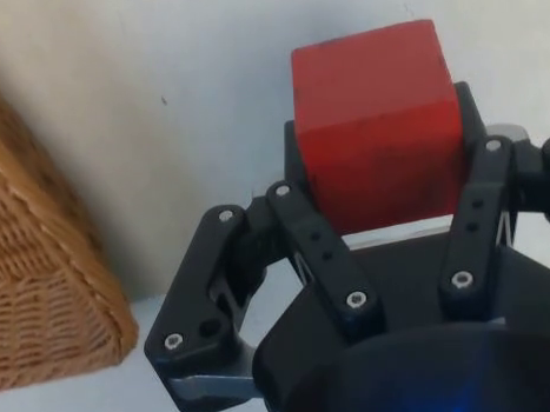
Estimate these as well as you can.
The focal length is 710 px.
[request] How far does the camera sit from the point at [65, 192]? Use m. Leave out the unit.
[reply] 0.38
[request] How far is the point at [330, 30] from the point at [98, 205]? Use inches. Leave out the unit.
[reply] 7
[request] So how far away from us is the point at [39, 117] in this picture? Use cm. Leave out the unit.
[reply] 37
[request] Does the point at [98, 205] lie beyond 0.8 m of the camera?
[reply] no
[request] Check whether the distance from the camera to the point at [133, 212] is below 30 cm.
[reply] no
